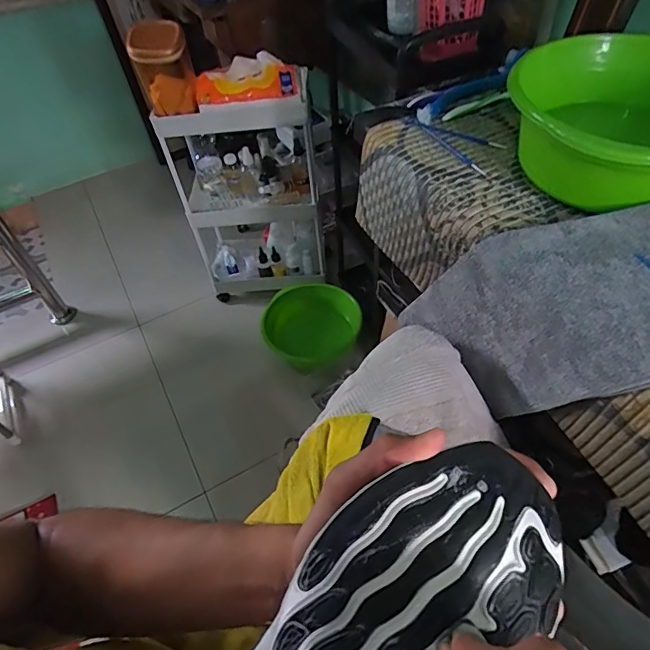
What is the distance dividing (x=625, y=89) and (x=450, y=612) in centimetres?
62.9

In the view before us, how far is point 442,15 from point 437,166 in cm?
28.2

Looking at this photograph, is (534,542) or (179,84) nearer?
(534,542)

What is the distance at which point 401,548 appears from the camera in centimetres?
21.9

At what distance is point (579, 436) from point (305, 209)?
1.028 meters

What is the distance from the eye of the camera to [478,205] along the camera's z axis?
0.551 meters

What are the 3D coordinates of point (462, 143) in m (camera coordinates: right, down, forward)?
(0.187, -0.246, 0.632)

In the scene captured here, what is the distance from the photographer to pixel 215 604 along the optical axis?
294mm

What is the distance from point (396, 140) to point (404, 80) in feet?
0.542

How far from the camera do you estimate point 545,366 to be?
0.498 m

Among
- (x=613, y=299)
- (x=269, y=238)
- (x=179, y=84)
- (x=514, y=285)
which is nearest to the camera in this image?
(x=613, y=299)

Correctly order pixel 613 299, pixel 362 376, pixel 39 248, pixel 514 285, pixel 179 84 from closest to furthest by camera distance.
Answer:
pixel 613 299 < pixel 514 285 < pixel 362 376 < pixel 179 84 < pixel 39 248

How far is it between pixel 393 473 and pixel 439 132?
21.88 inches

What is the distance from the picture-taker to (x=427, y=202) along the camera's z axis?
0.587 meters

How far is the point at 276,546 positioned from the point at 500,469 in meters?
0.141

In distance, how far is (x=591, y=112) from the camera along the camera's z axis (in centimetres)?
58.6

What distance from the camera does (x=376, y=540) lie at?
220mm

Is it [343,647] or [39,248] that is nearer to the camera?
[343,647]

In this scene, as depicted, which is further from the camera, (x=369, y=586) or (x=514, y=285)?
(x=514, y=285)

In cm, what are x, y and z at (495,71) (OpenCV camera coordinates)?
(26.4, -39.3, 72.4)

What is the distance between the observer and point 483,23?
0.757m

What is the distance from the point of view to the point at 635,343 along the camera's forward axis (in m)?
0.414

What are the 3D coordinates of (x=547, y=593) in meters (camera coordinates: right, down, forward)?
(0.106, 0.128, 0.222)
